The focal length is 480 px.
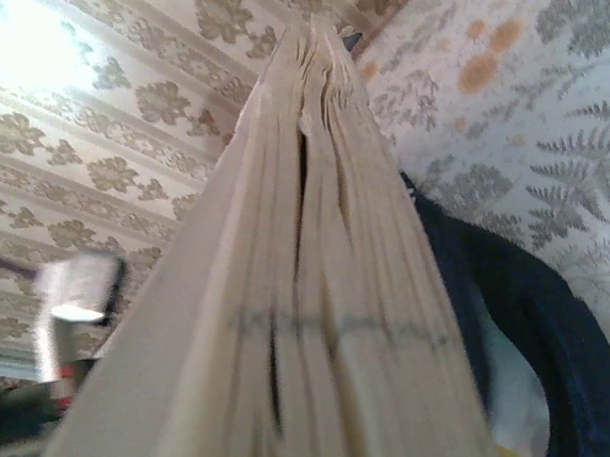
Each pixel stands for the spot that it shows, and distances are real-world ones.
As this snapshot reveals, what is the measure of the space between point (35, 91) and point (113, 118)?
3.78 inches

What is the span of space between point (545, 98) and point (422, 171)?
12.2cm

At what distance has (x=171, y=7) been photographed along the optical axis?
550 mm

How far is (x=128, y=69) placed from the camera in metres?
0.589

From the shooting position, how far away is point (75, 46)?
554 millimetres

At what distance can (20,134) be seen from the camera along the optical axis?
0.617m

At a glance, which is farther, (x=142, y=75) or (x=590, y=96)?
(x=142, y=75)

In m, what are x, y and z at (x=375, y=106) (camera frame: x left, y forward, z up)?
(-0.081, 0.554, 0.141)

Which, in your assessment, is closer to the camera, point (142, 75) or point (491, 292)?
point (491, 292)

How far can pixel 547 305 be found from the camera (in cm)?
30.0

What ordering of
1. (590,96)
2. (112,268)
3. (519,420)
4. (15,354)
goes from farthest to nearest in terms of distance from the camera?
(15,354) → (590,96) → (519,420) → (112,268)

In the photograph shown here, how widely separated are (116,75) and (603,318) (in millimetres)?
568

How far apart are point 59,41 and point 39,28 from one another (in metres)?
0.023

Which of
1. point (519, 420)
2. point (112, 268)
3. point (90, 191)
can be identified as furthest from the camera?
point (90, 191)

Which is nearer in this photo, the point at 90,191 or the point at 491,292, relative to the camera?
the point at 491,292

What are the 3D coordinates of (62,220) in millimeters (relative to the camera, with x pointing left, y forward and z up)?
(375, 732, 12)

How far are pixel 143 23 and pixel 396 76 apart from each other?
0.986 ft

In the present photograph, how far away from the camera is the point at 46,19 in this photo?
1.726ft

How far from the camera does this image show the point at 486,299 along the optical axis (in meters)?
0.339

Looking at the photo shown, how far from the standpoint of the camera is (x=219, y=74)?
0.622m

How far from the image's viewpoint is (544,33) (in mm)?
418

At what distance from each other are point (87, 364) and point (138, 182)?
1.698 feet

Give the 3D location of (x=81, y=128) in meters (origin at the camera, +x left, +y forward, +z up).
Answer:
(0.297, 0.630, 0.133)
